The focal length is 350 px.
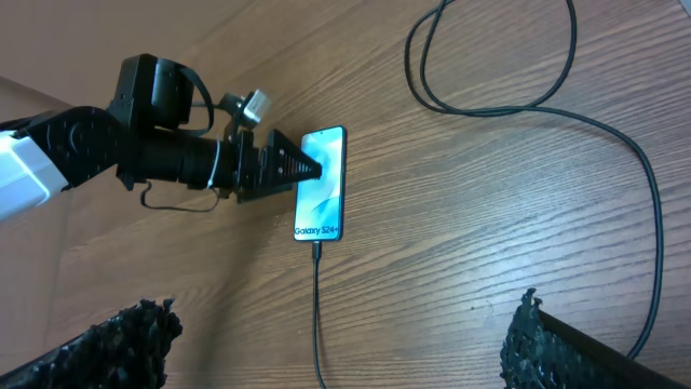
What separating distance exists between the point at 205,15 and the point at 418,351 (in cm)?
73.8

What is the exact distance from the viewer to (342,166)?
18.52 inches

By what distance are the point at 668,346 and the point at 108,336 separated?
37.5cm

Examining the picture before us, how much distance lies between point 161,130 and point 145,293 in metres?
0.409

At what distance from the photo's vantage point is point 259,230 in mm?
530

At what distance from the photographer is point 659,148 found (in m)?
0.304

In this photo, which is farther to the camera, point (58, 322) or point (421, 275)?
point (58, 322)

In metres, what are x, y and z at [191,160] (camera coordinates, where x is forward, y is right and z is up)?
(0.380, -0.164, 0.035)

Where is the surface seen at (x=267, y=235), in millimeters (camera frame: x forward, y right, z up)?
(520, -111, -62)

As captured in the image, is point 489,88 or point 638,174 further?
point 489,88

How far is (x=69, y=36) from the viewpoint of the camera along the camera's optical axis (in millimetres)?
736

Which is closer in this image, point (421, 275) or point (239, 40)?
point (421, 275)

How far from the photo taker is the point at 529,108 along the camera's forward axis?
0.367 meters

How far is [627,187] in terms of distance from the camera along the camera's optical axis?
0.309 metres

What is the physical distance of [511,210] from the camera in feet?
1.165

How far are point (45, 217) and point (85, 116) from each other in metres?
0.794

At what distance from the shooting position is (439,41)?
0.445m

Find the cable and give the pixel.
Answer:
(315,323)
